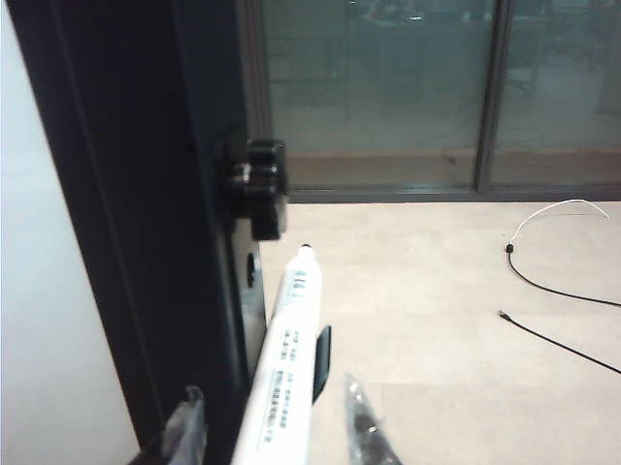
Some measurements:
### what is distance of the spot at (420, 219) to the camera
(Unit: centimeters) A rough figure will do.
206 centimeters

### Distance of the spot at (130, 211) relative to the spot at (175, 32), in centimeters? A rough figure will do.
3 centimeters

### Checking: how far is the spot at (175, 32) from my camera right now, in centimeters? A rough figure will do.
7 centimeters

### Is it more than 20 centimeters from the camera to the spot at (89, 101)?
no

